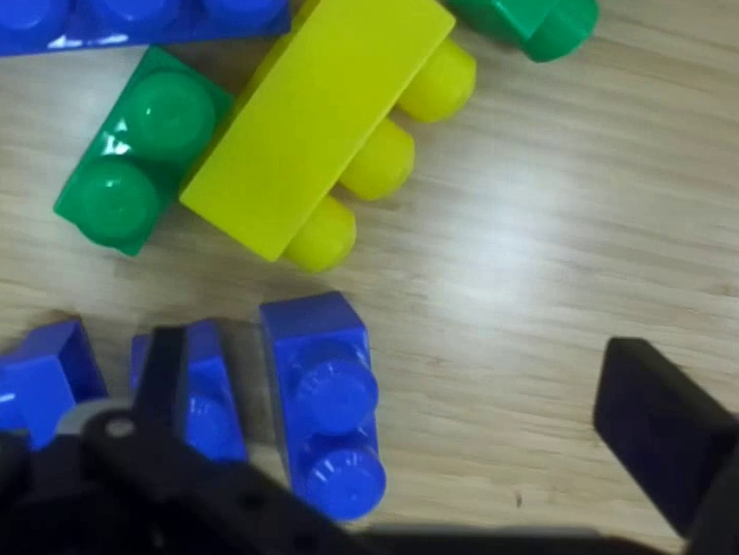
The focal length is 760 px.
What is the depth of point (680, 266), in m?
0.298
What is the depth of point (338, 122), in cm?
23.6
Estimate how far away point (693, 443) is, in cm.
12.8
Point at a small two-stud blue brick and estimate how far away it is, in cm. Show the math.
Pixel: (325, 399)
Opposite edges: (276, 416), (378, 400)
Span in the image = sqrt((378 - 276)^2 + (416 - 400)^2) = 103 px
Real span: about 3.4 cm
Depth = focal length * real span / span in the image = 760 * 3.4 / 103 = 25.1 cm
